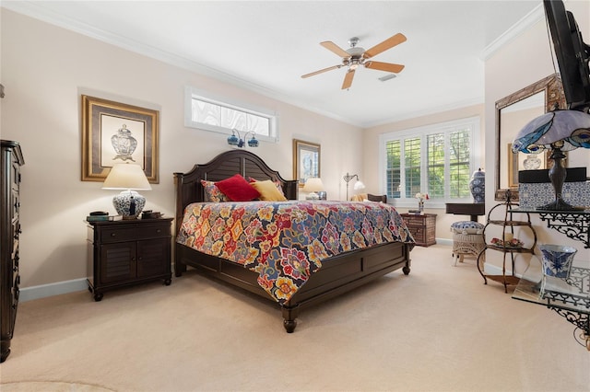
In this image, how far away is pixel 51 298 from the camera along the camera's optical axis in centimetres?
266

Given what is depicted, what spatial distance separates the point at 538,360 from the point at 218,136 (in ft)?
13.6

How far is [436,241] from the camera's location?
5.62 metres

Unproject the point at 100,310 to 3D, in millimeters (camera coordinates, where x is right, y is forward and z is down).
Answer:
(-1718, 2367, 1011)

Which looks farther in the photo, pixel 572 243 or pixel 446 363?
pixel 572 243

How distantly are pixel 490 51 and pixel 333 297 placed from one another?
362 centimetres

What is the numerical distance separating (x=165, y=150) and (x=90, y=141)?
0.81 metres

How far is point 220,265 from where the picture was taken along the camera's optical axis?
270cm

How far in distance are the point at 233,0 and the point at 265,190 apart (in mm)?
2199

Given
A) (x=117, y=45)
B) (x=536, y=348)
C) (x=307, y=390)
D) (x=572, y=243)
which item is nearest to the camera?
(x=307, y=390)

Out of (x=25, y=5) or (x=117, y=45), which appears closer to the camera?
(x=25, y=5)

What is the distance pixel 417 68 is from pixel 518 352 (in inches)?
145

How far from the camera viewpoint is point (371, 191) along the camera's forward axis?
684 cm

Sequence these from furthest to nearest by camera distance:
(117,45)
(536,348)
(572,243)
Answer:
(117,45) → (572,243) → (536,348)

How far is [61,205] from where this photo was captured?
2.81 meters

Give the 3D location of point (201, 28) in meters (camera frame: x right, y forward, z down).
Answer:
(-1.04, 3.00, -1.88)

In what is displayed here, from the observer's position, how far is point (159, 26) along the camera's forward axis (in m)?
2.97

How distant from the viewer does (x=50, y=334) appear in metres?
1.94

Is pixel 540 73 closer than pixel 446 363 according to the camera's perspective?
No

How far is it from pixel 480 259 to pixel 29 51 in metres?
5.81

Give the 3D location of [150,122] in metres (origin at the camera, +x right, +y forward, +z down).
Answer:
(-1.83, 3.41, -0.93)

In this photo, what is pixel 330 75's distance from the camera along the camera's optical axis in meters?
4.17

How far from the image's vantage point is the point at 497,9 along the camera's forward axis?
8.93ft
